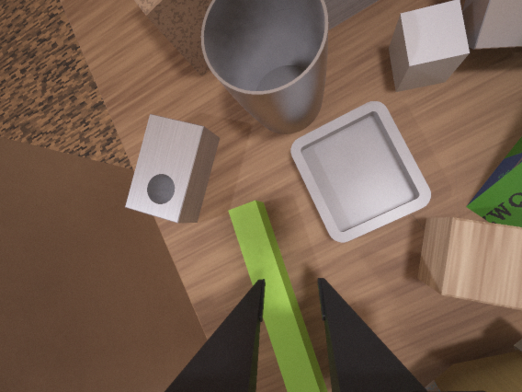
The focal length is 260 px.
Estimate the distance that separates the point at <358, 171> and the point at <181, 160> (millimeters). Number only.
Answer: 117
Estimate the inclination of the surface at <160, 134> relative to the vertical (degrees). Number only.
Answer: 90
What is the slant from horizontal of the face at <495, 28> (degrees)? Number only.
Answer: 41
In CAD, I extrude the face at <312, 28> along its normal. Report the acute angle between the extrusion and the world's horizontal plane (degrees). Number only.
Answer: 3
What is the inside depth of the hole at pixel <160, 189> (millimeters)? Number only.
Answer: 25
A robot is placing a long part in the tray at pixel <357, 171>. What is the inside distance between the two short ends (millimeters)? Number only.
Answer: 61
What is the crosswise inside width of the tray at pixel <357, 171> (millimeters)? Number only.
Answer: 54
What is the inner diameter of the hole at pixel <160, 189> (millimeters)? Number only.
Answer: 20
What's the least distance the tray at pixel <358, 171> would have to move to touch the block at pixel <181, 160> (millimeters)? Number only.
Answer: 58
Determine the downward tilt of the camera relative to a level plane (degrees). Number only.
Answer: 74
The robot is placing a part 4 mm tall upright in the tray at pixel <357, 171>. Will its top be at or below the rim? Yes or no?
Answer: Yes.
